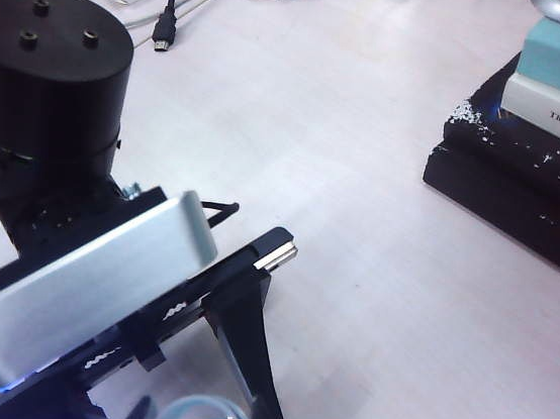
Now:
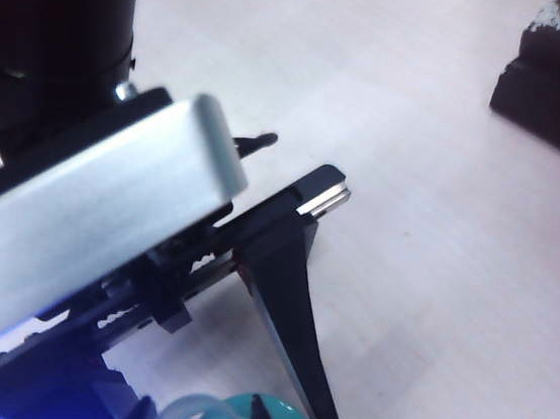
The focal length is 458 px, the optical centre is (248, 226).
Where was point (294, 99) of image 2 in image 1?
[262, 167]
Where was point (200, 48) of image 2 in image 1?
[180, 120]
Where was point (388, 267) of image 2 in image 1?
[341, 313]
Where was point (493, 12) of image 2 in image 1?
[426, 102]
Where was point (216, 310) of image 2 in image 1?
[190, 352]
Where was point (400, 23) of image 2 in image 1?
[351, 108]
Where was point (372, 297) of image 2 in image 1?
[327, 339]
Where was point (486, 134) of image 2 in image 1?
[420, 203]
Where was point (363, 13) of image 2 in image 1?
[320, 97]
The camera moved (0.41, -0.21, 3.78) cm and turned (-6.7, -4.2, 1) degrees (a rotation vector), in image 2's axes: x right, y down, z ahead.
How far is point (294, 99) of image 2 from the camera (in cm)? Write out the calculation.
Match in image 1: (262, 167)
Lens distortion: small
Corrected for the turn = (262, 167) rotated by (6.7, 4.2, -1) degrees = (295, 110)
Shift in y = 110 − 99 = 11 px
Pixels from centre = 110 − 226 = -116 px
Depth = (focal length × move down − pixels from centre × move ahead) ÷ shift = (458 × (-0.21) − (-116) × 3.78) ÷ 11 = (-96.18 − (-438.48)) ÷ 11 = 342.3 ÷ 11 = 31.1 cm
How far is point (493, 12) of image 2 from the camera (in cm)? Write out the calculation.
Match in image 1: (426, 102)
Lens distortion: small
Corrected for the turn = (426, 102) rotated by (6.7, 4.2, -1) degrees = (471, 33)
Shift in x = 471 − 493 = -22 px
Pixels from centre = 471 − 248 = 223 px
Depth = (focal length × move right − pixels from centre × move ahead) ÷ shift = (458 × 0.41 − 223 × 3.78) ÷ (-22) = (187.78 − 842.94) ÷ (-22) = -655.16 ÷ (-22) = 29.8 cm
